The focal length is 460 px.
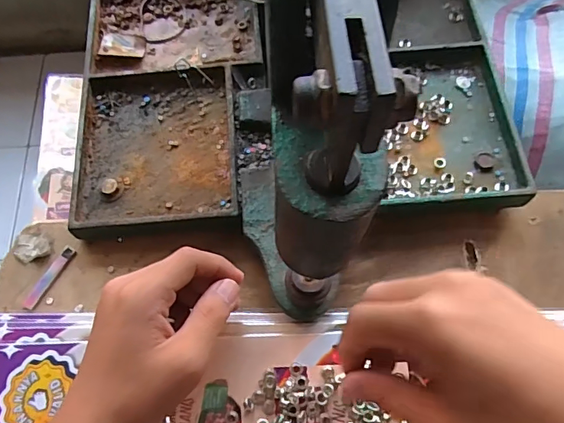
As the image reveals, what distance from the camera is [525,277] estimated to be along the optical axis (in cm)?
36.5

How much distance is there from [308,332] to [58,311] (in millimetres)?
193

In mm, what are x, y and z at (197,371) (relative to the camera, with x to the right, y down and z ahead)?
(-48, 90, 260)

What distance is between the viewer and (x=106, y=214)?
360 mm

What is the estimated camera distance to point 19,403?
30.0 centimetres

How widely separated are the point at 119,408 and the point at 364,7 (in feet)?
0.757

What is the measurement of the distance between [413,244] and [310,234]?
195 mm

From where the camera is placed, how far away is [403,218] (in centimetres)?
38.1

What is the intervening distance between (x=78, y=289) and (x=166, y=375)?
0.143 metres

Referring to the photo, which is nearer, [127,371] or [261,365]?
[127,371]

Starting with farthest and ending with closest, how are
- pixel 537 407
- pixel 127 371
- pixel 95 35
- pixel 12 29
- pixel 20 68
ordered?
pixel 20 68
pixel 12 29
pixel 95 35
pixel 127 371
pixel 537 407

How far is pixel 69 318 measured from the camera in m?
0.339

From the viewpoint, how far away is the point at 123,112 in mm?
401

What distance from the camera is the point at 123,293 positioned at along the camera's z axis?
26.3 cm

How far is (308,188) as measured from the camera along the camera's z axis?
16.1 centimetres

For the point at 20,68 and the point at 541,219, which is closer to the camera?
the point at 541,219

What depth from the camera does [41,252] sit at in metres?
0.355

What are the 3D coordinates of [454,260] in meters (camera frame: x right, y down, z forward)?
(0.131, 0.037, 0.362)

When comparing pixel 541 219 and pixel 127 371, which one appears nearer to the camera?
pixel 127 371

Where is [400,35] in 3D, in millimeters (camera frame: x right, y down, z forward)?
(110, -164, 439)

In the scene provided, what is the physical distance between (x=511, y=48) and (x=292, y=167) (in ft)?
3.311

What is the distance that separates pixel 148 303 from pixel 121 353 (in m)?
0.031

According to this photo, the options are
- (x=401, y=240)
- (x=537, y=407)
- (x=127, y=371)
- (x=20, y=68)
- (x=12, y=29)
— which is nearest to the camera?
(x=537, y=407)
